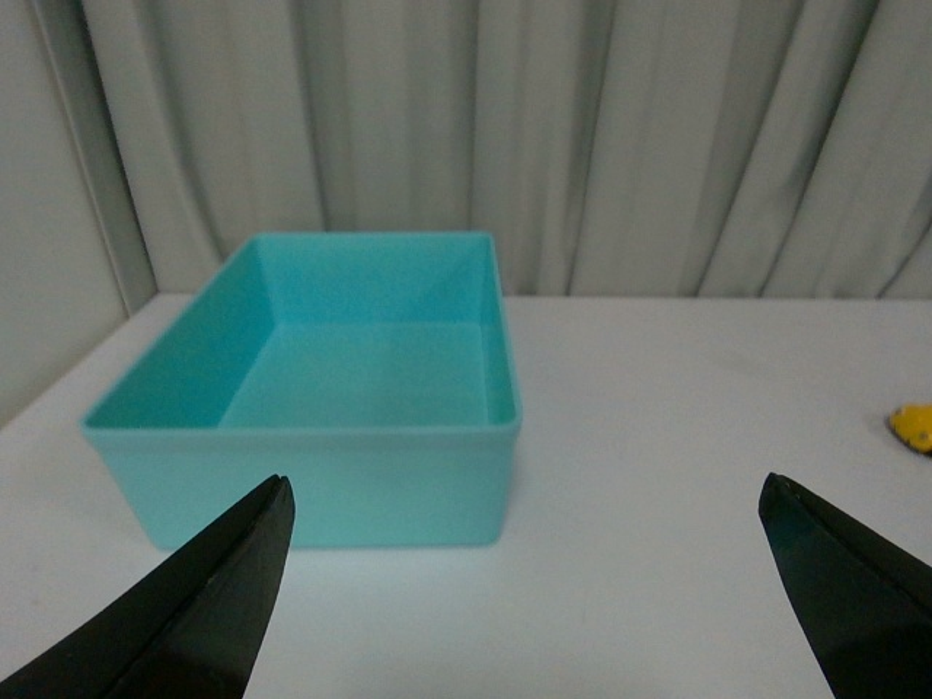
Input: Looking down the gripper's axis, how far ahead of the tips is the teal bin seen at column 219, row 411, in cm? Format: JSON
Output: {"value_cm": 31.9}
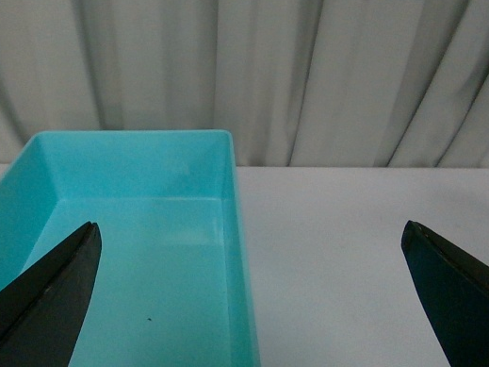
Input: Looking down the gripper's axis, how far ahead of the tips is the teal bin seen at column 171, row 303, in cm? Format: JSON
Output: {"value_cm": 16.4}
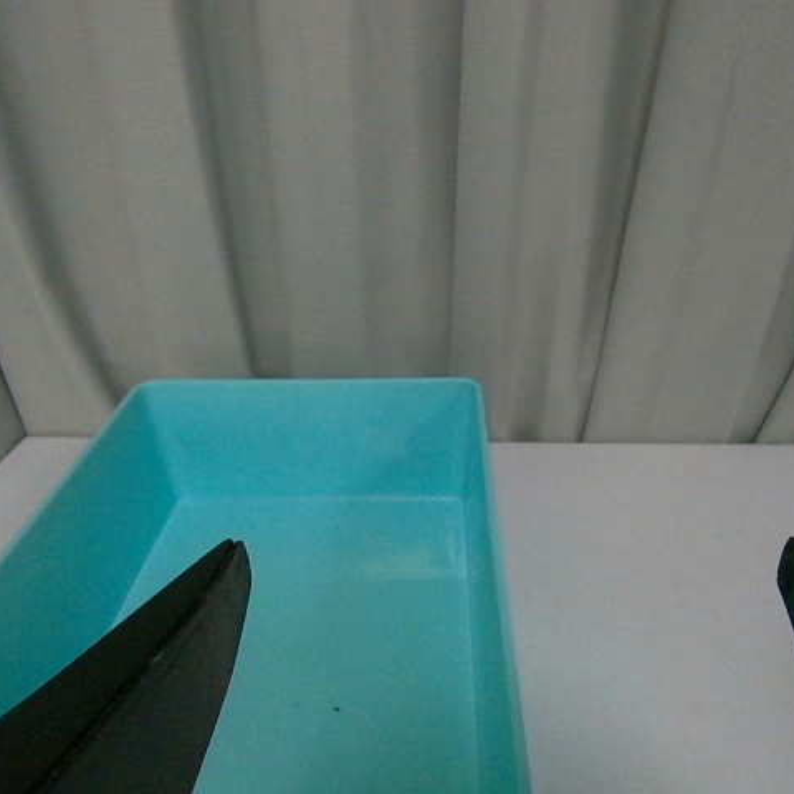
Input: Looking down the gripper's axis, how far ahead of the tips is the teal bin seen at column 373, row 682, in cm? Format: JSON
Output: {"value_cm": 16.5}
